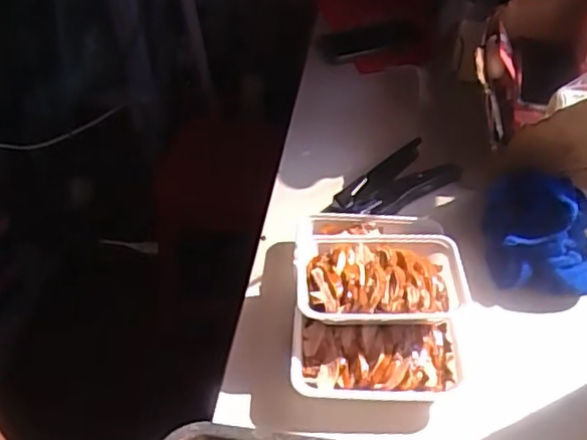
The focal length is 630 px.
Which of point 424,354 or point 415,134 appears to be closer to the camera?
point 424,354

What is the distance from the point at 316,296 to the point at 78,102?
0.839 metres

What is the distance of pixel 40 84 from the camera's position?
124.6cm

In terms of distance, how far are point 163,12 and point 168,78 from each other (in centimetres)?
14.2

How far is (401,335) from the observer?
641 mm

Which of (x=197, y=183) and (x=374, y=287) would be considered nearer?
(x=374, y=287)

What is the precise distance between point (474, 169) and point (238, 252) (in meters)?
0.744

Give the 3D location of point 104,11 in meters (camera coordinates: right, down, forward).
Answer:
(-0.363, -0.400, 1.235)

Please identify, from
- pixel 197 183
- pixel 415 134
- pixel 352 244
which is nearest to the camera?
pixel 352 244

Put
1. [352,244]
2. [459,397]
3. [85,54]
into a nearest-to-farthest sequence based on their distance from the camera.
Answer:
[459,397] < [352,244] < [85,54]

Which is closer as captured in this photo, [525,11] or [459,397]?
[459,397]

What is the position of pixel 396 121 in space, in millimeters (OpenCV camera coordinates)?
(144, -139, 883)

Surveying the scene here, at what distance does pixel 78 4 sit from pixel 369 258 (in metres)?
0.850

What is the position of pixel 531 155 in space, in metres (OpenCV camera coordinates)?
(0.269, -0.073, 0.708)

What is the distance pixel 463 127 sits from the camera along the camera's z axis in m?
0.879

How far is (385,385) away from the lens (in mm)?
586

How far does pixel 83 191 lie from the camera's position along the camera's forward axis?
143.9 centimetres

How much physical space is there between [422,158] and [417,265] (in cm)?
27.0

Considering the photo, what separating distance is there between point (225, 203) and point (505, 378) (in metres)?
0.914

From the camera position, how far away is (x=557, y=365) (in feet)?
2.234

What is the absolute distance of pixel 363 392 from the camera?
1.899 feet

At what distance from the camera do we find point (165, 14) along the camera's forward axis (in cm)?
129.5

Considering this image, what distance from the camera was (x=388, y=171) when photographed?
899mm
